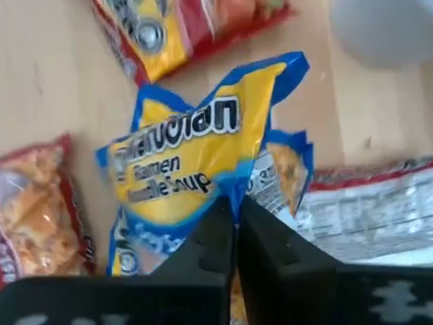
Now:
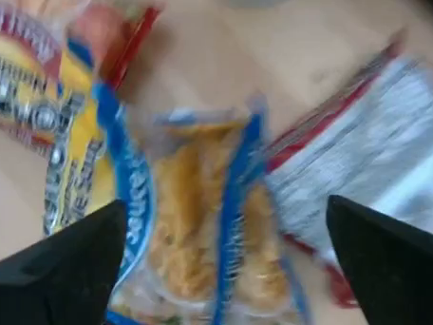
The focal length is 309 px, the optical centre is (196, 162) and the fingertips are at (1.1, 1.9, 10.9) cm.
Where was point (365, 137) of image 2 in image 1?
[379, 209]
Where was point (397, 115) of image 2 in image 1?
[412, 208]
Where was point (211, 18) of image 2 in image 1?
[322, 49]
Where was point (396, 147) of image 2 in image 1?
[396, 231]
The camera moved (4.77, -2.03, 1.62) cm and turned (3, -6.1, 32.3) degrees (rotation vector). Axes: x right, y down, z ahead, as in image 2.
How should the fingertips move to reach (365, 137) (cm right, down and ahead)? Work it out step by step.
Same point in image 1: (379, 209)
Lens distortion: small
Corrected for the turn = (379, 209) rotated by (-3, 6.1, -32.3) degrees = (426, 106)
Shift in x = 426 - 365 = 61 px
Pixels from centre = 426 - 196 = 230 px
Depth = (focal length * move right - pixels from centre * move ahead) / shift = (309 * 4.77 - 230 * 1.62) / 61 = (1473.93 - 372.6) / 61 = 1101.33 / 61 = 18.1 cm
Right of the camera = (x - centre x) * depth / focal length = (365 - 196) * 18.1 / 309 = 9.9 cm
Down from the camera = (y - centre y) * depth / focal length = (137 - 162) * 18.1 / 309 = -1.5 cm
Offset = (right, down, depth) - fingertips = (9.9, -1.5, 18.1) - (1.1, 1.9, 10.9) = (8.8, -3.4, 7.2) cm
Is that point where the fingertips would close? no
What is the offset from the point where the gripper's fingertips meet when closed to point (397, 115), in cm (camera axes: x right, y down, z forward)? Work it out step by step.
Same point in image 1: (412, 208)
Lens distortion: small
Corrected for the turn = (412, 208) rotated by (-3, 6.1, -32.3) degrees = (458, 85)
Shift in x = 458 - 397 = 61 px
Pixels from centre = 458 - 196 = 262 px
Depth = (focal length * move right - pixels from centre * move ahead) / shift = (309 * 4.77 - 262 * 1.62) / 61 = (1473.93 - 424.44) / 61 = 1049.49 / 61 = 17.2 cm
Right of the camera = (x - centre x) * depth / focal length = (397 - 196) * 17.2 / 309 = 11.2 cm
Down from the camera = (y - centre y) * depth / focal length = (115 - 162) * 17.2 / 309 = -2.6 cm
Offset = (right, down, depth) - fingertips = (11.2, -2.6, 17.2) - (1.1, 1.9, 10.9) = (10.1, -4.5, 6.3) cm
Is that point where the fingertips would close? no
